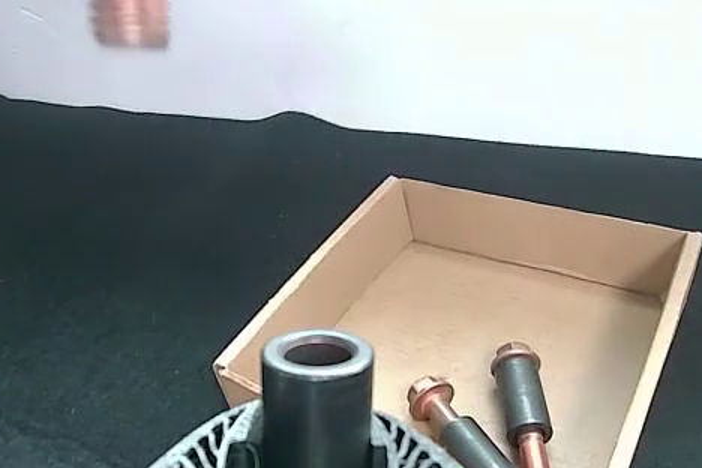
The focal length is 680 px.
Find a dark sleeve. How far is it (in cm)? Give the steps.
Pixel: (317, 453)
Edges: (261, 446), (371, 448)
Apparent span = sqrt((371 - 261)^2 + (448 - 446)^2) = 110 px
Physical span: about 1.9 cm
Distance from the camera = focal length * physical span / apparent span = 680 * 1.9 / 110 = 11.7 cm
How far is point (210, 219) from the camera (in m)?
0.434
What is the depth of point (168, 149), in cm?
51.8
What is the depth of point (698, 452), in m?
0.265
